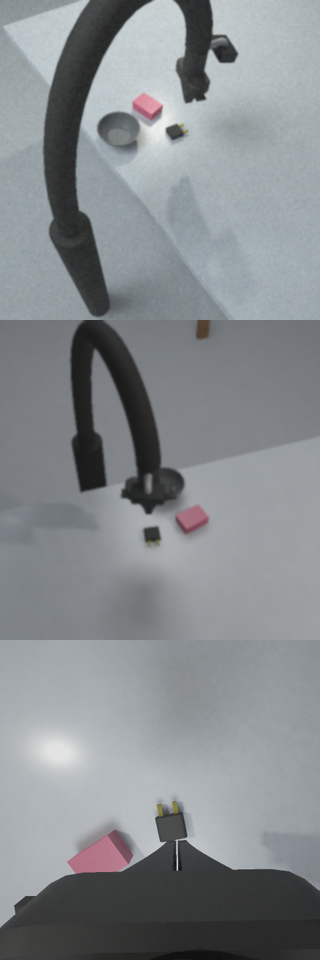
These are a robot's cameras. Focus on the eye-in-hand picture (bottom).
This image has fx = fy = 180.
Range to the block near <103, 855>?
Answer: 25.0 cm
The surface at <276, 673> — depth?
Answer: 22.0 cm
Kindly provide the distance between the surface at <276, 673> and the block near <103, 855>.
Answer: 33.7 cm
